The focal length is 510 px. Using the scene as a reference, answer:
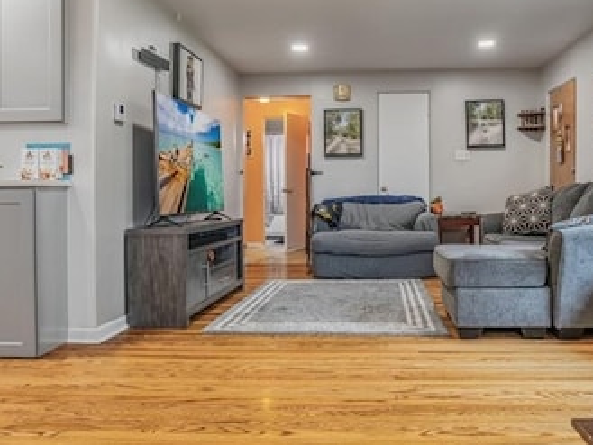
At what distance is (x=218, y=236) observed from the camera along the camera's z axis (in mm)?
4242

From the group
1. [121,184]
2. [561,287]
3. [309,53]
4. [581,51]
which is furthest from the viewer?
[309,53]

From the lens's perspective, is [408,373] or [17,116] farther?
[17,116]

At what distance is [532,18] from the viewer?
4088mm

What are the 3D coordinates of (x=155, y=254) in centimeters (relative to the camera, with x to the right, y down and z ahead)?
(-89, 20, 351)

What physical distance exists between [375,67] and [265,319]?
3.68 m

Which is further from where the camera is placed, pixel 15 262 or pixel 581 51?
pixel 581 51

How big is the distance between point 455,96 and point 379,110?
96 cm

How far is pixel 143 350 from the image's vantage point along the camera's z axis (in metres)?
3.06

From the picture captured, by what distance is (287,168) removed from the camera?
7497mm

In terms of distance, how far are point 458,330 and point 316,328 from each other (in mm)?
885

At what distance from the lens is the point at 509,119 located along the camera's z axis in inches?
234

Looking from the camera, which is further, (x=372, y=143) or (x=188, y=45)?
(x=372, y=143)

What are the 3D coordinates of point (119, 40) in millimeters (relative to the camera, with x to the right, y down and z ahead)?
(-1113, -1182, 3389)

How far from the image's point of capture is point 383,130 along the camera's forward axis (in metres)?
6.18

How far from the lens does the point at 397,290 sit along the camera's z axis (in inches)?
173

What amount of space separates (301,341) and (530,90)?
460 centimetres

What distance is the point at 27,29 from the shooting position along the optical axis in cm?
315

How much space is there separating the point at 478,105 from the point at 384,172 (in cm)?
142

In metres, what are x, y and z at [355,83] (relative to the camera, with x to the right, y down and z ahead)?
(0.77, -1.74, 6.22)

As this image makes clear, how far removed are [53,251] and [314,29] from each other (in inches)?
113

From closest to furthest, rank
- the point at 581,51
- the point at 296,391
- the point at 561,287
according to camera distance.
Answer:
the point at 296,391
the point at 561,287
the point at 581,51

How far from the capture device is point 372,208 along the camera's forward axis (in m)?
5.78
